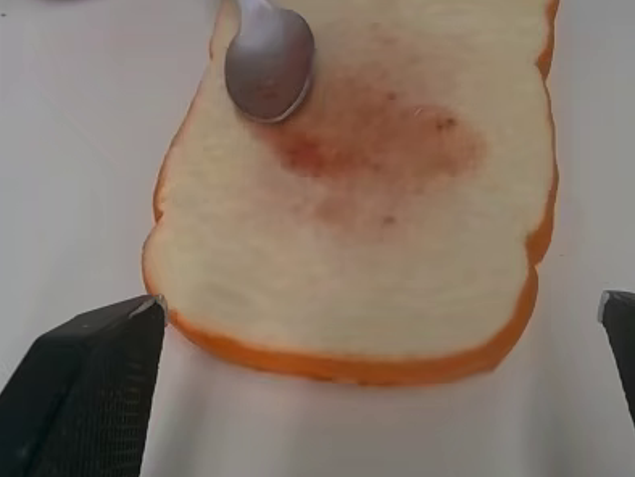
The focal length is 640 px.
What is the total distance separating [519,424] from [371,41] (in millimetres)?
115

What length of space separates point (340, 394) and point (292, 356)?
14mm

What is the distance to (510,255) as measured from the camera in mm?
139

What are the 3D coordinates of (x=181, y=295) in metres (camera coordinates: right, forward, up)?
(-0.031, 0.147, -0.013)

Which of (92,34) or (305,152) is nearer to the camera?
(305,152)

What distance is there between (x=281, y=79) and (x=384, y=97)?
2.8 centimetres

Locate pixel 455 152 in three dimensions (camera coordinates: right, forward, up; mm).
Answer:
(34, 159, 21)

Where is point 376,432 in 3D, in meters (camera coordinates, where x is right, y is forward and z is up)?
(0.012, 0.133, -0.041)

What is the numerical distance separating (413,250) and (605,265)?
0.045 m

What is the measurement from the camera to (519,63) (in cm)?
17.3

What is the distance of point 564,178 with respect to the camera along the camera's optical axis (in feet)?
0.528

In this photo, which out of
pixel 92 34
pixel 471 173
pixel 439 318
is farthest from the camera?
pixel 92 34

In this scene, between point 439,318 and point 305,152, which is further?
point 305,152

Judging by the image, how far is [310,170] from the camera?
0.534ft

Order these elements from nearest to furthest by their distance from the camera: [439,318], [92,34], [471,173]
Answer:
[439,318], [471,173], [92,34]

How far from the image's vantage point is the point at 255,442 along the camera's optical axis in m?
0.136

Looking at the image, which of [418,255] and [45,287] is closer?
[418,255]

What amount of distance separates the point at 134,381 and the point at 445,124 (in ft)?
0.354

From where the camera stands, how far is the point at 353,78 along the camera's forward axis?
179mm

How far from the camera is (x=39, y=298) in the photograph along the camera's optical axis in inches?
6.57

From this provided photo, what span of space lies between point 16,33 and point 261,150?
12.9 centimetres

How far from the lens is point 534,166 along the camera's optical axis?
15.2cm

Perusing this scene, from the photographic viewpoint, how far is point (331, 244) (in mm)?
149
